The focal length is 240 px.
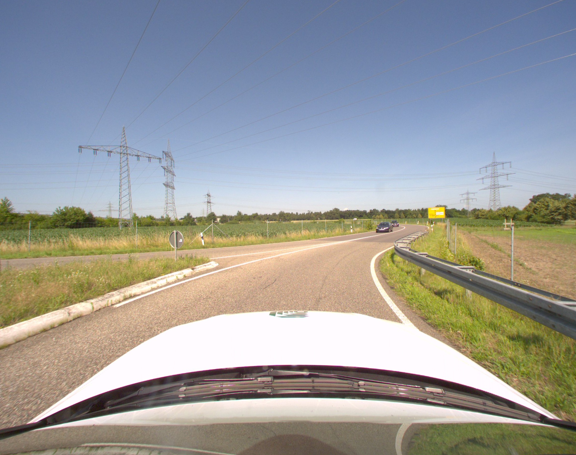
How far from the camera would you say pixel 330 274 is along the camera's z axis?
279 inches

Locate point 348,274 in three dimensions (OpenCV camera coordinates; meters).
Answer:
(1.87, 1.40, 7.29)

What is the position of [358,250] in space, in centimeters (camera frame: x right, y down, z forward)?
(387, 126, 1310)

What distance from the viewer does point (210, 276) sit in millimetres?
6784

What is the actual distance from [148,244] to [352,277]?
545 inches

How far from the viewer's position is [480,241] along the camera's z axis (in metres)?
27.2

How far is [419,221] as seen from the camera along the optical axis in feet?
224

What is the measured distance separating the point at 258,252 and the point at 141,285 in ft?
24.8

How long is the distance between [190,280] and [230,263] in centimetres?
281

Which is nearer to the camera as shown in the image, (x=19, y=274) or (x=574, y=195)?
(x=19, y=274)

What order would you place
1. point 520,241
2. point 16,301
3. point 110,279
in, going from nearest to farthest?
point 16,301 < point 110,279 < point 520,241

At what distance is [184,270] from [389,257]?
25.6 ft

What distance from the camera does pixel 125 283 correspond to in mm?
5266

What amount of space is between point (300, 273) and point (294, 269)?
58 centimetres

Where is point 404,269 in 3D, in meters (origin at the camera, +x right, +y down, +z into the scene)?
(3.60, 1.28, 7.37)

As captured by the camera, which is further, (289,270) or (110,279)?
(289,270)

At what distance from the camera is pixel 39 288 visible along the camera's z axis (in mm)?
4606

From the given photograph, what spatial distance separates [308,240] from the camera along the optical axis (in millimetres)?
21005

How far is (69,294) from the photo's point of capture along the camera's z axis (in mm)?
4213

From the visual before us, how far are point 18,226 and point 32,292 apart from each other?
98.0 m

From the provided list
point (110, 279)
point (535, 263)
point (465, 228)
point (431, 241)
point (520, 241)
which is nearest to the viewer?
point (110, 279)

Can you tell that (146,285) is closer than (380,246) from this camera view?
Yes

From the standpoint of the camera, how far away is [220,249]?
1472cm
